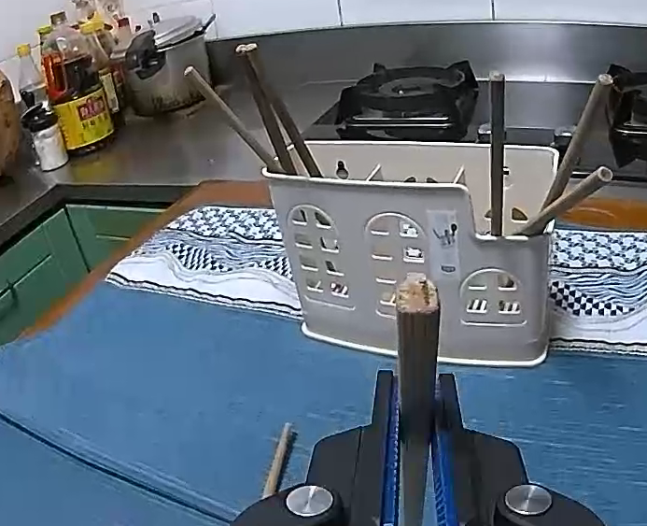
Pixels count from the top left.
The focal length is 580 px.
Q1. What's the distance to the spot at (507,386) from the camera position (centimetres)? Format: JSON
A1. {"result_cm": 37.6}

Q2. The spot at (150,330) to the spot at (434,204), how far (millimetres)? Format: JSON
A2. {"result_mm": 295}

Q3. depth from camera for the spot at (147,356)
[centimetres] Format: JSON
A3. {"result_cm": 47.6}

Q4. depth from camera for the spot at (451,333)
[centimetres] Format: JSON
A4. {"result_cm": 39.4}

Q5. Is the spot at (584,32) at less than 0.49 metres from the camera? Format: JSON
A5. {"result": false}

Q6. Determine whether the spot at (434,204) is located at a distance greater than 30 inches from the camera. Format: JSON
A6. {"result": false}

